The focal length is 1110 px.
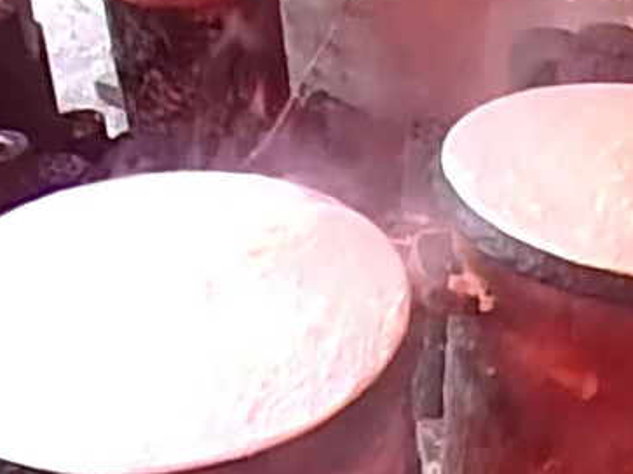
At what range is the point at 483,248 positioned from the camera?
98.4cm

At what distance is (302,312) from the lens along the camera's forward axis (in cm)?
86.7

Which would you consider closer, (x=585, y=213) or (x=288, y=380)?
(x=288, y=380)

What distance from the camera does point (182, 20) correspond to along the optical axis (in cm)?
230.9

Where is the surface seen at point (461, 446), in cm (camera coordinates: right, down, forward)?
(15.2, 22.0, 116.5)

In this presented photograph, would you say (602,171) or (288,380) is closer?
(288,380)

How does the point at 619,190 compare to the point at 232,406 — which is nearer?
the point at 232,406

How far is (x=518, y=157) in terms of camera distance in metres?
1.047

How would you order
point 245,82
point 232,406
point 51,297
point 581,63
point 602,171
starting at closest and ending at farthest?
point 232,406
point 51,297
point 602,171
point 581,63
point 245,82

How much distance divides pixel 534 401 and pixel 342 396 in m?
0.310

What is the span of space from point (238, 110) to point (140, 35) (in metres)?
0.292

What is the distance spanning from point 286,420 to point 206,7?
5.527 feet

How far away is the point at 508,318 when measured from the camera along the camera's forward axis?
100.8 cm

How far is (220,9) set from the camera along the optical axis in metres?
2.364

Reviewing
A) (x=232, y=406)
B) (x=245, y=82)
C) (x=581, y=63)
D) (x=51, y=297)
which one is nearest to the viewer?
(x=232, y=406)

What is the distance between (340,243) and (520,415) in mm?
269

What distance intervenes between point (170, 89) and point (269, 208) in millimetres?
1487

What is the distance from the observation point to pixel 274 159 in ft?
8.402

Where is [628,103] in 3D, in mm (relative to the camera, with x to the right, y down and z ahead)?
(332, -142, 1151)

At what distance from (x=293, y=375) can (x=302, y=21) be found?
1.917 metres

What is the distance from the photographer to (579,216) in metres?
0.964

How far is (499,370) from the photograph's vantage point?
1053 millimetres

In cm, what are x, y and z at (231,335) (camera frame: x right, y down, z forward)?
(-6.3, 7.3, 84.6)
